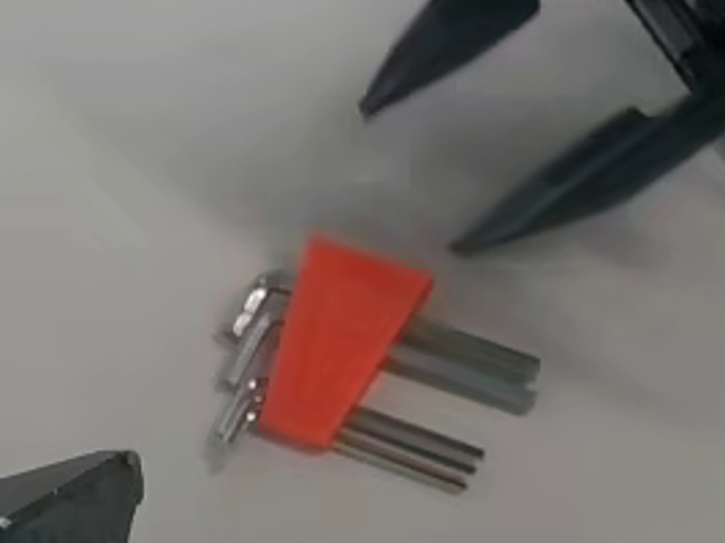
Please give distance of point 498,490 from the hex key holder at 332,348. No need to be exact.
4 centimeters
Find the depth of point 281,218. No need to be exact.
25 centimeters
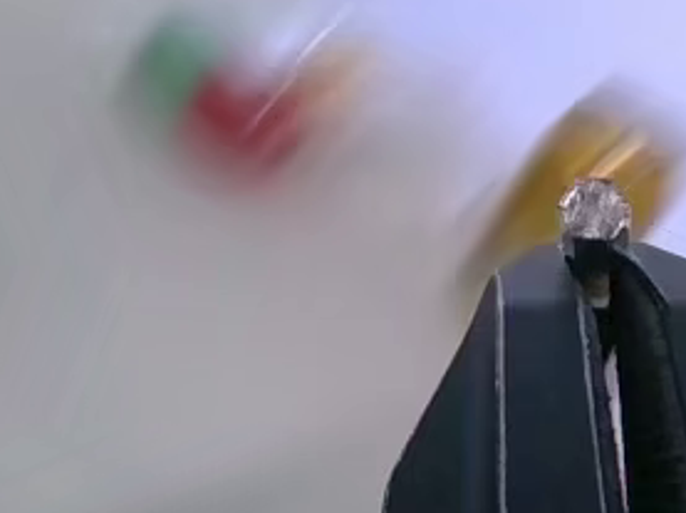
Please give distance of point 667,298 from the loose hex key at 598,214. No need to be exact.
2 centimeters
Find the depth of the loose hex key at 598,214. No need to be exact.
9 centimeters
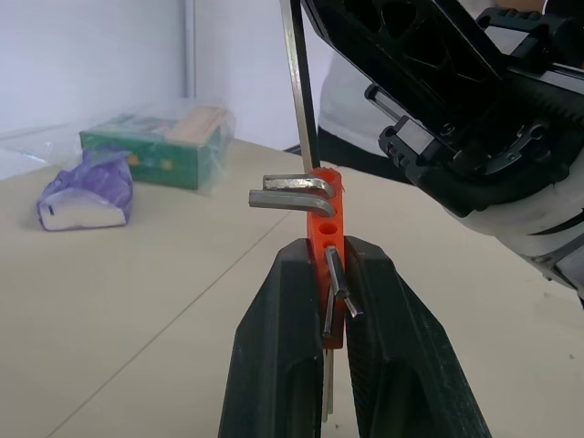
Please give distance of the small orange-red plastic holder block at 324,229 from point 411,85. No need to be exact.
4 centimeters
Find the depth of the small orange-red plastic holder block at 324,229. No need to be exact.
9 centimeters
